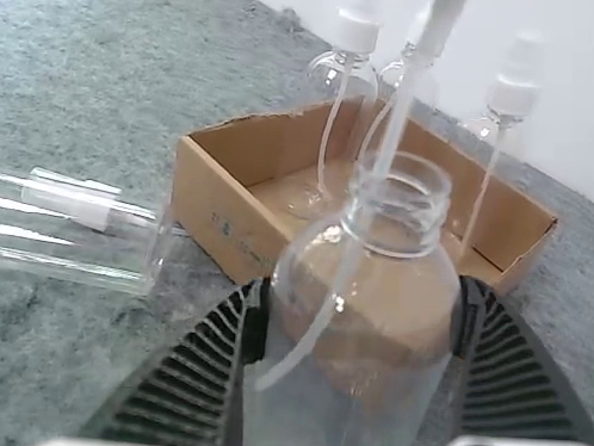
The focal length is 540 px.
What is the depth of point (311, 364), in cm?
12.0
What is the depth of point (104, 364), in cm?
22.1
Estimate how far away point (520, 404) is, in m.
0.088
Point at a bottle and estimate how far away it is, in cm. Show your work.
Position in the image: (347, 407)
Endpoints: (269, 293), (452, 344)
Span in the image = √((452 - 269)² + (344 - 293)²) = 190 px
Actual span ≈ 4.3 cm
Depth = focal length · actual span / span in the image = 540 · 4.3 / 190 = 12.2 cm
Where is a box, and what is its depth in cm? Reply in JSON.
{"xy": [236, 165], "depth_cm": 31.4}
